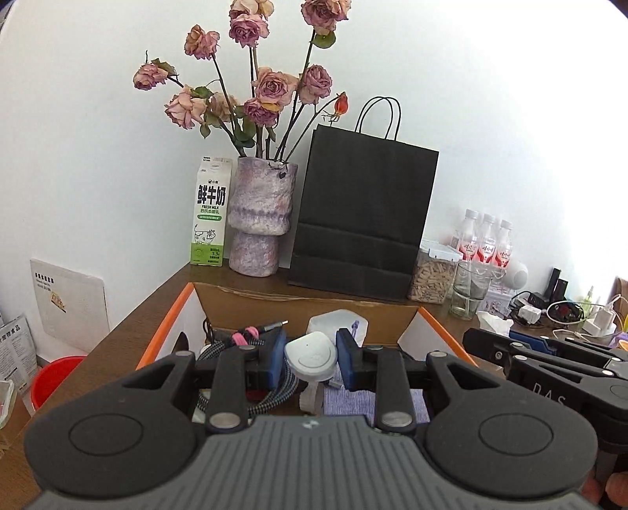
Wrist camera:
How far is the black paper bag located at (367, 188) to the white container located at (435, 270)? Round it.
Just about 23 cm.

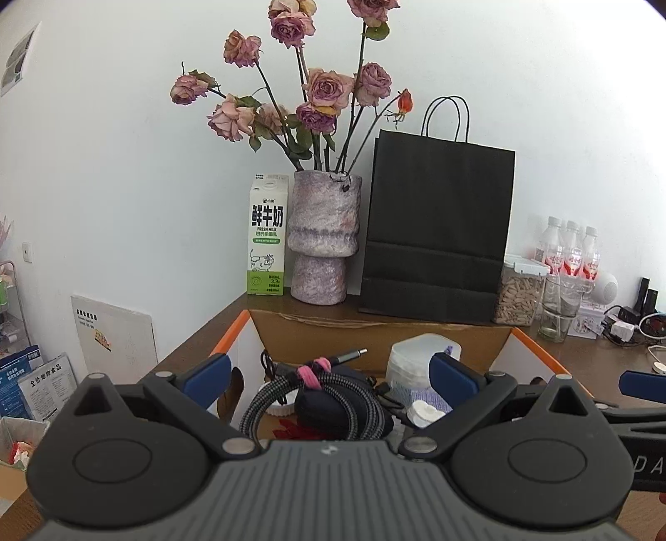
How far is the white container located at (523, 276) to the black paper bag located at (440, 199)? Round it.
Just about 22 cm.

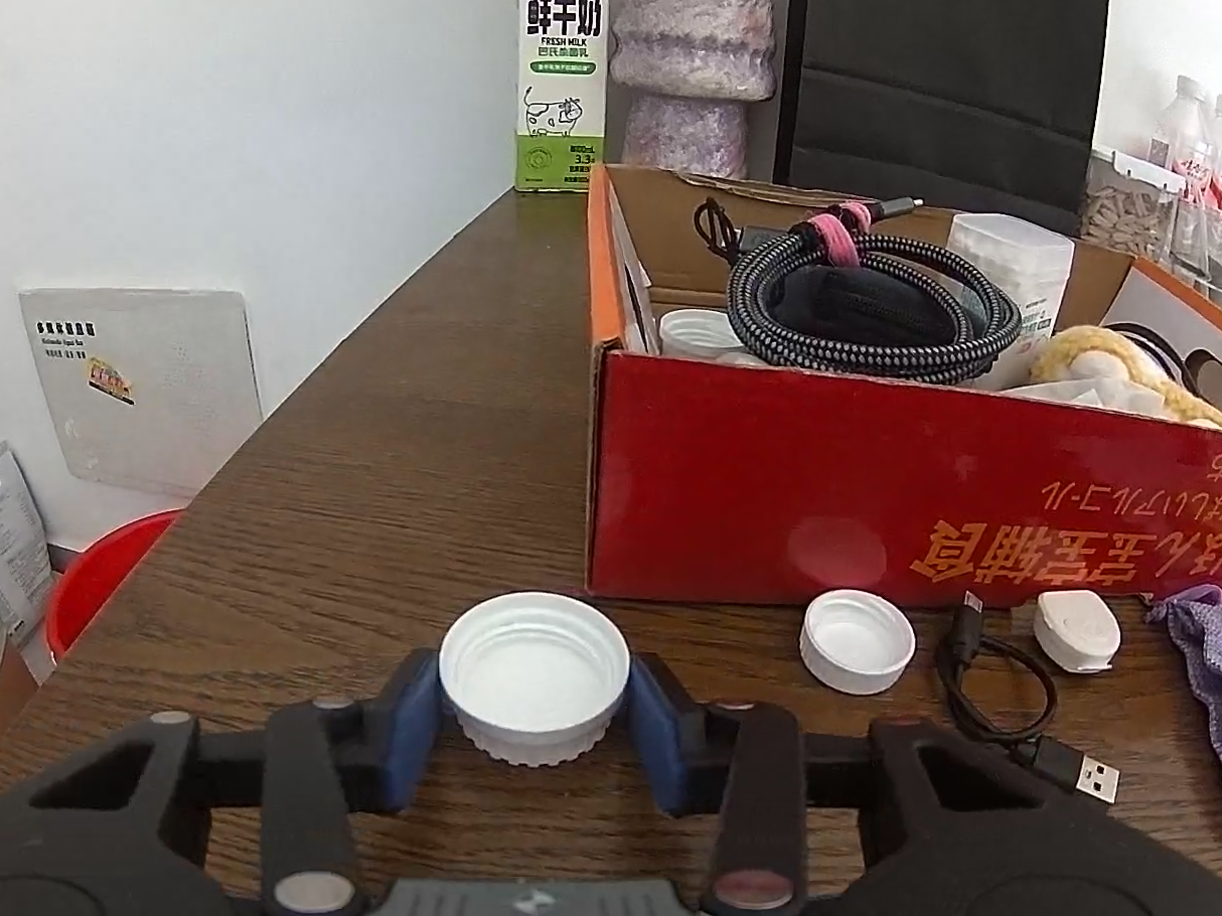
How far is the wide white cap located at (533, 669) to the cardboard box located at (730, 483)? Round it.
Just about 6 cm.

